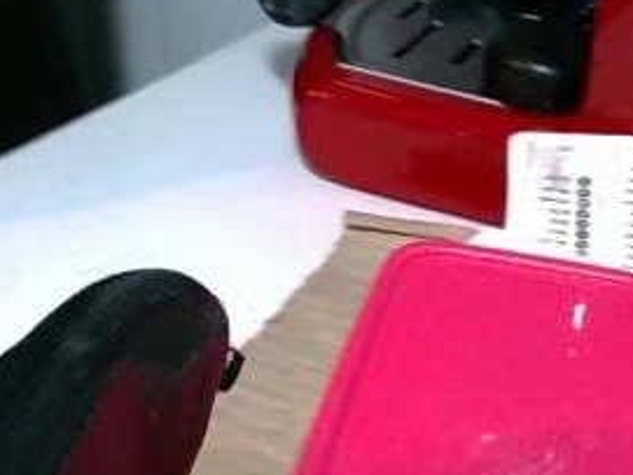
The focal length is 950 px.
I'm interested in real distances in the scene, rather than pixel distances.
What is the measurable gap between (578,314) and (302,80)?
8.37 inches

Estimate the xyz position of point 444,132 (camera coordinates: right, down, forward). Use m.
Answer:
(0.046, -0.037, 0.332)

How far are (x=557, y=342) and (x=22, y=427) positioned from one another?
0.119m

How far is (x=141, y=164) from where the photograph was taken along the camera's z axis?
1.239 ft

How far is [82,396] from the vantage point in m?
0.074

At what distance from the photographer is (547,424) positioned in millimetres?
150

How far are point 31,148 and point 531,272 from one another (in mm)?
255

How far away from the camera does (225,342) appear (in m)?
0.106

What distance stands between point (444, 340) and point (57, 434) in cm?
10.9

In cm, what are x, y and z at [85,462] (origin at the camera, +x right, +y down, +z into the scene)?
(-1.6, 1.6, 7.2)

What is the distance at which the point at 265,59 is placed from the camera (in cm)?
47.3

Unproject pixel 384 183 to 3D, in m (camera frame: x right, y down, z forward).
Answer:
(0.026, -0.020, 0.352)

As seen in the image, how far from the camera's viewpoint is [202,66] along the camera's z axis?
1.528 ft

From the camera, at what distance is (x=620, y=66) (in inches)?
11.55

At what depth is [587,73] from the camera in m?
0.306

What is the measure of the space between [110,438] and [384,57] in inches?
12.20

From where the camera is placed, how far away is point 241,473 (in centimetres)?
23.2
